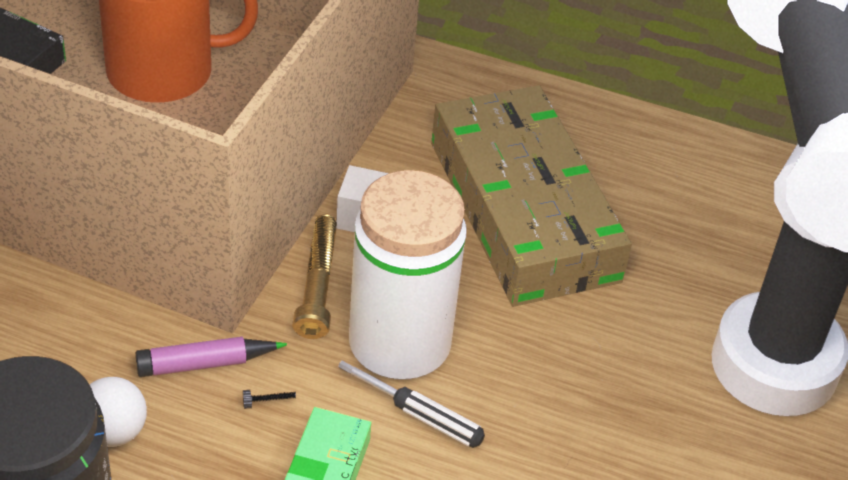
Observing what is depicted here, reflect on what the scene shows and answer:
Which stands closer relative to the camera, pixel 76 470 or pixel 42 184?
pixel 76 470

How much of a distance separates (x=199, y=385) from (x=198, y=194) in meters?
0.132

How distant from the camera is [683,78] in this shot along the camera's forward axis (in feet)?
8.596

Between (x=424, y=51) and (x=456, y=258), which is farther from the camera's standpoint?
(x=424, y=51)

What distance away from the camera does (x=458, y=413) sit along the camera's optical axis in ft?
3.335

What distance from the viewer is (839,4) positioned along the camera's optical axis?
2.681 feet

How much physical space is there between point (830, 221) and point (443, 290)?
261mm

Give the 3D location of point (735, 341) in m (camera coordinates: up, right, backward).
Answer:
(-0.066, 0.203, -1.029)

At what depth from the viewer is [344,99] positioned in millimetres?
1103

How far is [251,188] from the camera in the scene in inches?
38.86

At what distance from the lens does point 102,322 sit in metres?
1.047

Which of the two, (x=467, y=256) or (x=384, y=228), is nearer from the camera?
(x=384, y=228)

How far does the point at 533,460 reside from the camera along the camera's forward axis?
0.995 m

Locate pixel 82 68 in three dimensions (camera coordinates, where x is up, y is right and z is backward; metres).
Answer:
(0.132, -0.262, -1.214)

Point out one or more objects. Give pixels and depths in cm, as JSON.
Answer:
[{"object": "bolt", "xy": [317, 282], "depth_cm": 105.8}]

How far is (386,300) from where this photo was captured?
97.2 centimetres

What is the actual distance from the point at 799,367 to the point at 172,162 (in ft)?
1.374

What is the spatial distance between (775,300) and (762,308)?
18 mm
